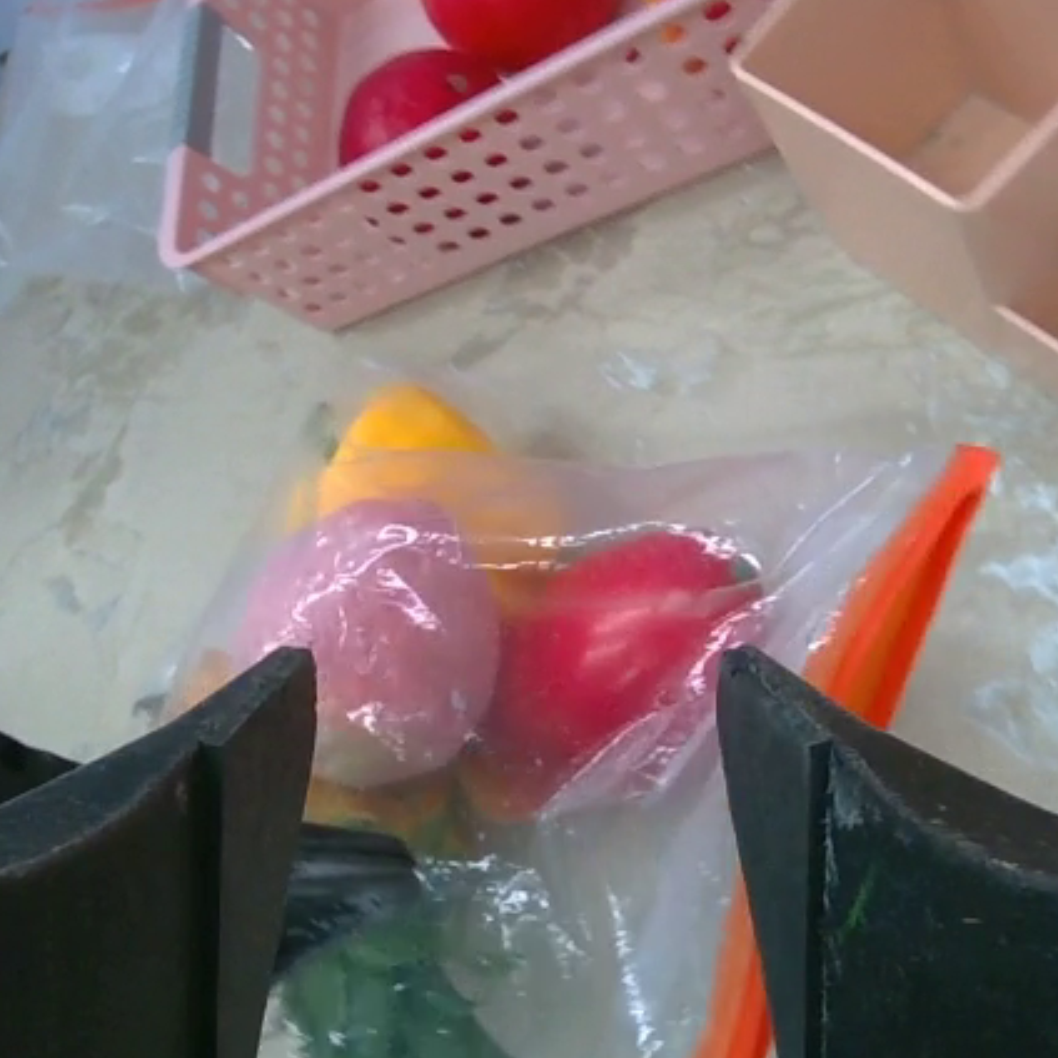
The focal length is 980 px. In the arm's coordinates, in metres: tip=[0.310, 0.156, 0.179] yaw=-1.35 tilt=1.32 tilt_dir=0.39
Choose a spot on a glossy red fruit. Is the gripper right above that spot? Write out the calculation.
Glossy red fruit: at (415, 88)
Where the gripper would land: (850, 792)
Error right in the image: about -0.098 m
Error up in the image: about 0.248 m
Image right, in the arm's axes = (cos(yaw), sin(yaw)) = (cos(-1.35), sin(-1.35)) = (0.219, -0.976)
Image up, in the arm's axes = (-sin(yaw), cos(yaw)) = (0.976, 0.219)
Move = error right * image right + error up * image up = -0.098 * (0.219, -0.976) + 0.248 * (0.976, 0.219) = (0.221, 0.150) m
Goal = tip + move = (0.310, 0.156) + (0.221, 0.150) = (0.531, 0.306) m
Distance to move = sqrt(0.221^2 + 0.150^2) = 0.267 m
Lined up (within 0.02 m)? 0.267 >= 0.02, so no
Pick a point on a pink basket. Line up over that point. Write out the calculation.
Pink basket: at (637, 113)
Where the gripper would land: (850, 792)
Error right in the image: about -0.024 m
Error up in the image: about 0.214 m
Image right, in the arm's axes = (cos(yaw), sin(yaw)) = (cos(-1.35), sin(-1.35)) = (0.219, -0.976)
Image up, in the arm's axes = (-sin(yaw), cos(yaw)) = (0.976, 0.219)
Move = error right * image right + error up * image up = -0.024 * (0.219, -0.976) + 0.214 * (0.976, 0.219) = (0.204, 0.070) m
Goal = tip + move = (0.310, 0.156) + (0.204, 0.070) = (0.514, 0.226) m
Distance to move = sqrt(0.204^2 + 0.070^2) = 0.216 m
Lined up before moving (within 0.02 m)? 0.216 >= 0.02, so no
